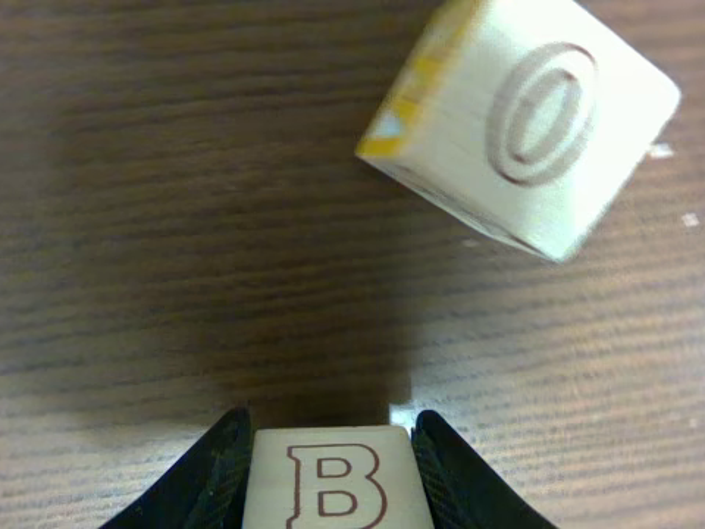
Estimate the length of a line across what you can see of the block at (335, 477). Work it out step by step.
True size ≈ 2.8 cm
Endpoints: (250, 477), (419, 477)
Size in pixels = 419 − 250 = 169 px
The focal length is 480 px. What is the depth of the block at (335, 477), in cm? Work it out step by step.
Depth = focal length × true size ÷ size in pixels = 480 × 2.8 ÷ 169 = 8.0 cm
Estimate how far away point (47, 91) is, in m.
0.081
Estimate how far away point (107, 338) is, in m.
0.092
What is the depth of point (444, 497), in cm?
7.0
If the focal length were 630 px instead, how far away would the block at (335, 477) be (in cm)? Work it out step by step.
Depth = focal length × true size ÷ size in pixels = 630 × 2.8 ÷ 169 = 10.4 cm
